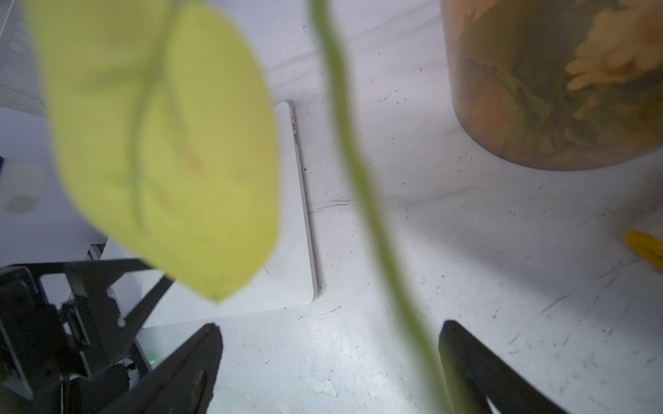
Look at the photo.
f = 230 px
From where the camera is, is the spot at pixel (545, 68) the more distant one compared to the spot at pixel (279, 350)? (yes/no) no
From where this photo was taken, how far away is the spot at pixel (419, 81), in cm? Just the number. 21.4
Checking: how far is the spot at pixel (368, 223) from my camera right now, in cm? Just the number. 21.3
